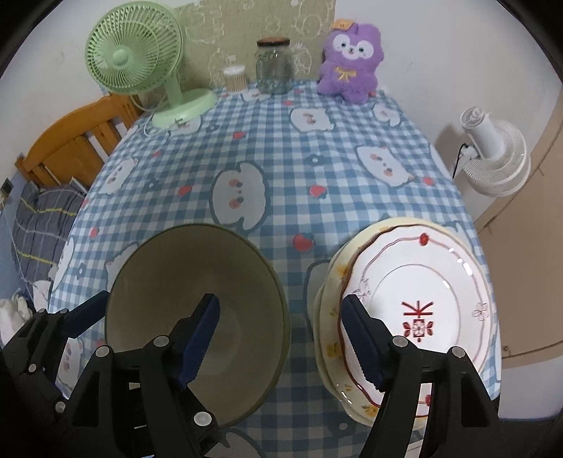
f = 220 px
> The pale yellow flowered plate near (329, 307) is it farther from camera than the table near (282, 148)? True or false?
false
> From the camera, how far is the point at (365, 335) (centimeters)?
about 8.1 centimeters
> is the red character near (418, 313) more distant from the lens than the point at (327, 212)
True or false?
false
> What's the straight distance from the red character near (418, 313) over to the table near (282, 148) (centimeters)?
about 29.3 centimeters
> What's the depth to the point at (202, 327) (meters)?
about 0.089 meters
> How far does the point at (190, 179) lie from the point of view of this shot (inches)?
about 11.7 inches
